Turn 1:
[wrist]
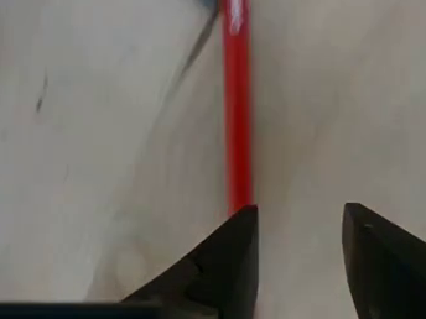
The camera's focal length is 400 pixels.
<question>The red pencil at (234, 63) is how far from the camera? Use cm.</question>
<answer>Approximately 11 centimeters.</answer>
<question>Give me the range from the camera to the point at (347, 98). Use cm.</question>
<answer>Somewhere near 11 centimeters.</answer>
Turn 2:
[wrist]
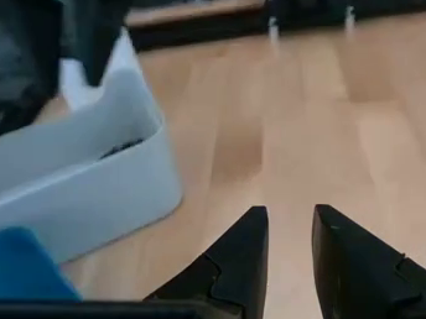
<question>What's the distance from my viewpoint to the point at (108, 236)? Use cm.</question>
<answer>Around 33 centimeters.</answer>
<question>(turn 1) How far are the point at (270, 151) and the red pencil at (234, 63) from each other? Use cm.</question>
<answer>Estimated: 3 centimeters.</answer>
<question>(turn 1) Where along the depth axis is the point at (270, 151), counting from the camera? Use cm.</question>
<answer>Close to 12 centimeters.</answer>
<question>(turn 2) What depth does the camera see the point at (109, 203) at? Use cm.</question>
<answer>31 centimeters, roughly.</answer>
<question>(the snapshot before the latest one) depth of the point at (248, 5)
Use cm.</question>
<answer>Close to 11 centimeters.</answer>
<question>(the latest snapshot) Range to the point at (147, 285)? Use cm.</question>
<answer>Approximately 30 centimeters.</answer>
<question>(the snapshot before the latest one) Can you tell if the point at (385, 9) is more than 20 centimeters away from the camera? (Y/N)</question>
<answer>N</answer>
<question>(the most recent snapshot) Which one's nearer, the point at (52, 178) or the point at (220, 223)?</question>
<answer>The point at (220, 223) is nearer the lens.</answer>
